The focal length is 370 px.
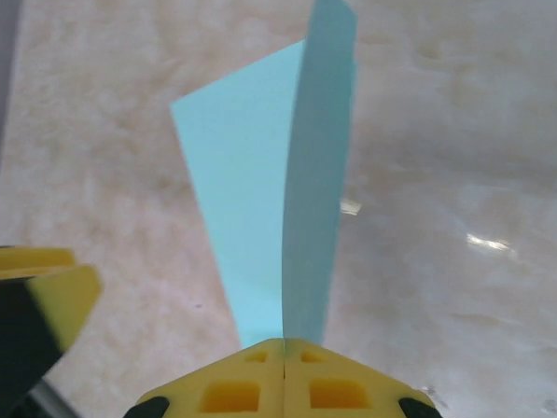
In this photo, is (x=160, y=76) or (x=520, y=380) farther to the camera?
(x=160, y=76)

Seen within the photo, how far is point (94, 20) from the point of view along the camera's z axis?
15.27 inches

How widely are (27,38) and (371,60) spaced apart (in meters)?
0.473

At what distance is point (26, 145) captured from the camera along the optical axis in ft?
1.514

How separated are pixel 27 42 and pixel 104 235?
30.4cm

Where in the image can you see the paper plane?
[266, 197]

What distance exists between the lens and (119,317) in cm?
33.8

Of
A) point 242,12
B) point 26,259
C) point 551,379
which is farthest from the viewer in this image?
point 242,12

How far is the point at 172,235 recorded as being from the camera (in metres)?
0.304

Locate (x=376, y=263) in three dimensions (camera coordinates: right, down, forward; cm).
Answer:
(5.6, 3.1, 20.8)

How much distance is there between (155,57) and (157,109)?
0.048 metres

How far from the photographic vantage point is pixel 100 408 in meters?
0.349

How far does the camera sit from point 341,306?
0.717 feet

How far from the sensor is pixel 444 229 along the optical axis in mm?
190

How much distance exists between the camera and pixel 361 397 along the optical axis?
0.219 ft

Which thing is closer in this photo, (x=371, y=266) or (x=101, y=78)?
(x=371, y=266)

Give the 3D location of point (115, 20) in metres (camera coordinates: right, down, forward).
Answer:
(-0.162, -0.186, 0.367)

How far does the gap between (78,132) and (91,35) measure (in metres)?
0.101
